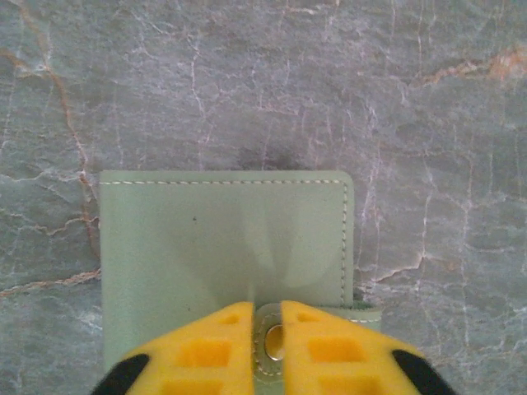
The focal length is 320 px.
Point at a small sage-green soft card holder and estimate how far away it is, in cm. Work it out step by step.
Pixel: (196, 243)
Edge pixels: (102, 270), (352, 263)
Size in pixels = √((352 - 102)² + (270 - 263)²) = 250 px
Actual size ≈ 7.5 cm
Distance from the camera = focal length · actual size / size in pixels = 320 · 7.5 / 250 = 9.6 cm
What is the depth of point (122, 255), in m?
0.095
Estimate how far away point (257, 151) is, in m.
0.107
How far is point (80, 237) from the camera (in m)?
0.106
